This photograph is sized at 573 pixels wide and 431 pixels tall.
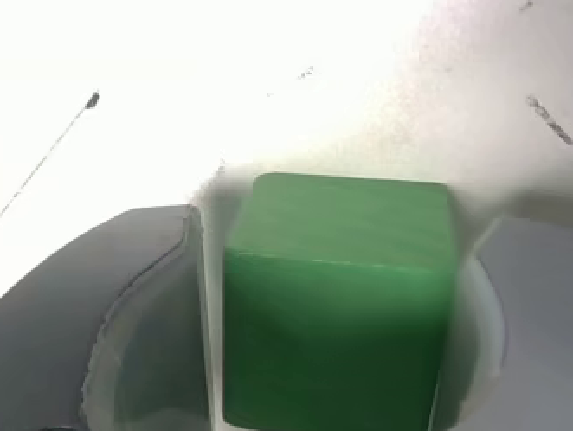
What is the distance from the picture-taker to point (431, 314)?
0.367ft

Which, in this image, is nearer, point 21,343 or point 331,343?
point 21,343

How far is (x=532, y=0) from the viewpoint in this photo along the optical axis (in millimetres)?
133

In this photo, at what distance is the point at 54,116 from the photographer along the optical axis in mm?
153

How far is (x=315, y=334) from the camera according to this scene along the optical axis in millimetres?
116

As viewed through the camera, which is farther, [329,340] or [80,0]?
[80,0]

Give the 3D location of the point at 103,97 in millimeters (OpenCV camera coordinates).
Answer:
(-41, -26, 150)

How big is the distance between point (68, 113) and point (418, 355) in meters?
0.09

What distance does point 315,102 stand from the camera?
14.5 centimetres

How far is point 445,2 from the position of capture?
0.14 metres

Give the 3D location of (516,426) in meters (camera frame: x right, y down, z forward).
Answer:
(0.022, 0.021, 0.068)

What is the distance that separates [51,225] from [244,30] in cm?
6.9

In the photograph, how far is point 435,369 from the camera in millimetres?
116

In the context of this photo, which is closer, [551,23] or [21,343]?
[21,343]

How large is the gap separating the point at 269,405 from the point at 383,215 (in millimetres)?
41

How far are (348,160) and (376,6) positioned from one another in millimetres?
31

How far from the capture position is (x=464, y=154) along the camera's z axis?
5.75 inches

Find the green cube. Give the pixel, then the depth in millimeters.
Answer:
[341,310], 114 millimeters
